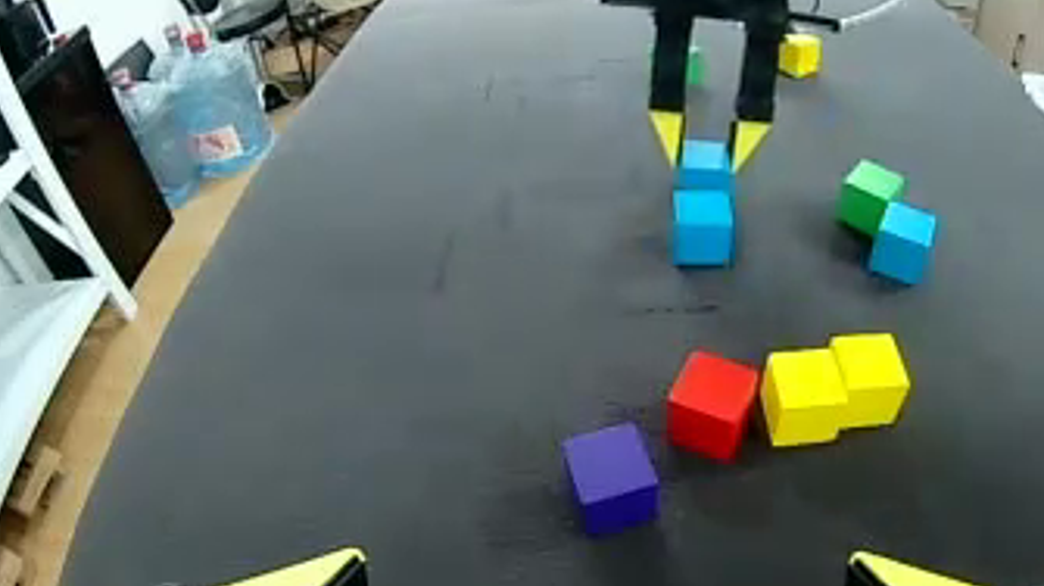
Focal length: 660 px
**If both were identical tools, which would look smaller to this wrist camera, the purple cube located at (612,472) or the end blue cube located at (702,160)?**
the end blue cube

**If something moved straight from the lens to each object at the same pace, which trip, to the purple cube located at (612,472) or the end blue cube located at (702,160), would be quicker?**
the purple cube

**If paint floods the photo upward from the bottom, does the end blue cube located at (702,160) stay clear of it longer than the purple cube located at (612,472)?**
yes

